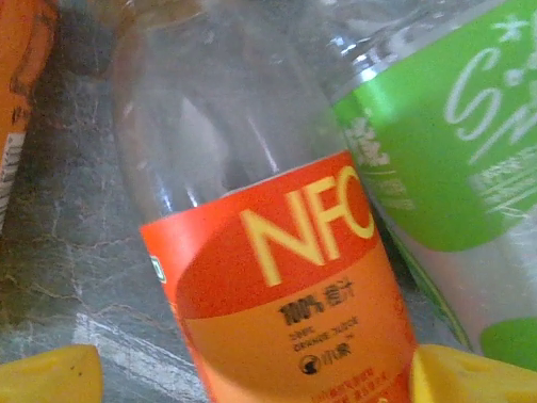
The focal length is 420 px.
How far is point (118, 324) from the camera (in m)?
0.15
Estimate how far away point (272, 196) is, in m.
0.08
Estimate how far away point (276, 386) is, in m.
0.08
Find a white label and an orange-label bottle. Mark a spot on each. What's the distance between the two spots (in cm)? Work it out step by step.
White label: at (16, 139), depth ≈ 11.5 cm
Orange-label bottle: at (276, 275), depth ≈ 8.0 cm
Offset in the image plane ≈ 7.7 cm
Depth offset = 11.5 - 8.0 = 3.5 cm
Total distance = √(offset in the image plane² + depth offset²) = √(7.7² + 3.5²) = 8.5 cm
